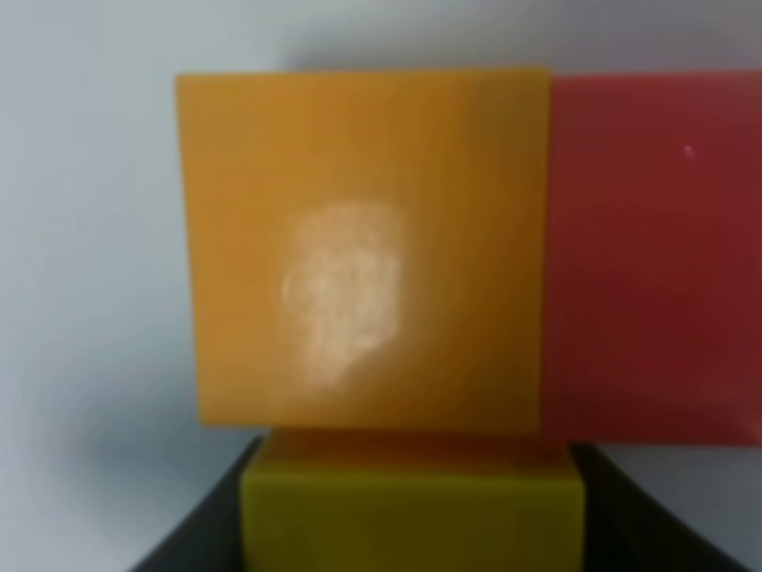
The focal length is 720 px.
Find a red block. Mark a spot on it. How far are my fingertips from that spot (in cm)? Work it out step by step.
Where the fingertips would meet: pixel (398, 467), depth ≈ 12.0 cm
Red block: pixel (655, 309), depth ≈ 9.7 cm
Ahead = object depth − fingertip depth = 9.7 − 12.0 = -2.3 cm
Right of the fingertips ≈ 3.4 cm
Down from the fingertips ≈ -2.7 cm
Distance = √(ahead² + right² + down²) = √((-2.3)² + 3.4² + (-2.7)²) = 4.9 cm
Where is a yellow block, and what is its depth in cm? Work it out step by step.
Position in the image: (366, 207)
Edges: (363, 73), (363, 427)
Size in pixels = 427 − 73 = 354 px
Actual size ≈ 4.8 cm
Distance from the camera = focal length × actual size ÷ size in pixels = 720 × 4.8 ÷ 354 = 9.8 cm
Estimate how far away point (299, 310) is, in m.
0.100
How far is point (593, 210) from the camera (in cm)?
9.5
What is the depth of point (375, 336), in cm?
9.9
